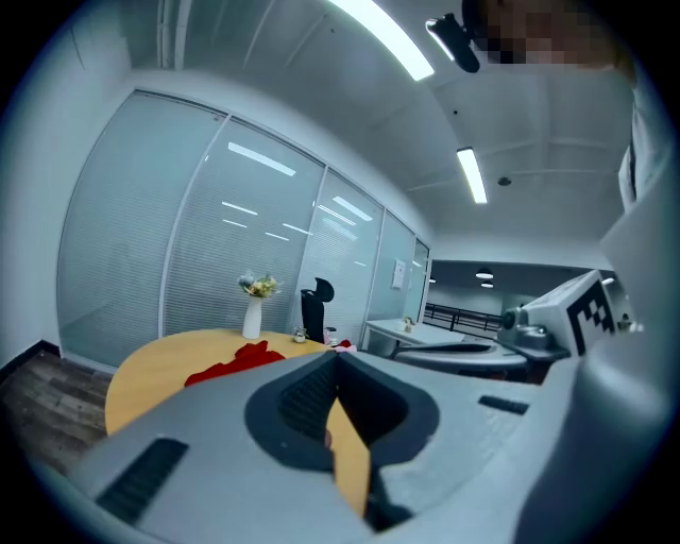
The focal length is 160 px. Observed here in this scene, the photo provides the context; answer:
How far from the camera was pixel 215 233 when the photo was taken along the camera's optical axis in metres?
1.03

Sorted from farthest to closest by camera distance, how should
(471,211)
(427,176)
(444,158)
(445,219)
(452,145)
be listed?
1. (445,219)
2. (471,211)
3. (427,176)
4. (444,158)
5. (452,145)

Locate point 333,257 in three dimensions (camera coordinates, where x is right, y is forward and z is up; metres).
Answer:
(-0.052, 1.748, 0.148)

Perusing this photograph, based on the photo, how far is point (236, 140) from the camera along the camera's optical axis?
1005 millimetres

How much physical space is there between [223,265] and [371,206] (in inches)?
74.61

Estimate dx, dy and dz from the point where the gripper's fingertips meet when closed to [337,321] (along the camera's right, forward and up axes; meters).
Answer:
(-0.013, 1.723, -0.541)

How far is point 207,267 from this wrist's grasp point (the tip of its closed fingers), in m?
1.34

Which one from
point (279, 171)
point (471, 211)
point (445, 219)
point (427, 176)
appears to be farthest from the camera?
point (445, 219)

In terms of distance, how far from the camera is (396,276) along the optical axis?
259.8 cm

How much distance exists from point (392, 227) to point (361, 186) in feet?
2.87

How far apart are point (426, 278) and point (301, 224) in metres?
3.20

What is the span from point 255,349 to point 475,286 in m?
4.64

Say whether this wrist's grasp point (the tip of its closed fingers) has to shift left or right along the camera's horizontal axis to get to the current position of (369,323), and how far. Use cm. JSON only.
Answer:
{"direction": "right", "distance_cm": 36.2}

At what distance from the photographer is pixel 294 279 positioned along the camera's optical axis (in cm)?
148.0

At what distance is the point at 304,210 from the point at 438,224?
140.46 inches

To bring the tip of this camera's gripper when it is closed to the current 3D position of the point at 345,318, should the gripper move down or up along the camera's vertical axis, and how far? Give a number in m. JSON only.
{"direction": "down", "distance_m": 0.528}

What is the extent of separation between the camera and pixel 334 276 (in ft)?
5.80

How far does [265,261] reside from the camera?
4.251 feet

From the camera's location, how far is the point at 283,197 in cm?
134.3

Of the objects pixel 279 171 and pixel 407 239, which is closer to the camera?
pixel 279 171

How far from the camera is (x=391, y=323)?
1934mm

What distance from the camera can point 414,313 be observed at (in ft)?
10.57

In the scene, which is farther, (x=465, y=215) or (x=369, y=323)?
(x=465, y=215)

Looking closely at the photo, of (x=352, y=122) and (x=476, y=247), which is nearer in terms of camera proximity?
(x=352, y=122)

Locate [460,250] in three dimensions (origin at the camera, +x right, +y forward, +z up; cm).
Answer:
(274.3, 304.8, 46.8)

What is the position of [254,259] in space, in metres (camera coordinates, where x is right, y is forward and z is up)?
(-0.690, 1.237, 0.094)

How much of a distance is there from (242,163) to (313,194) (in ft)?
2.41
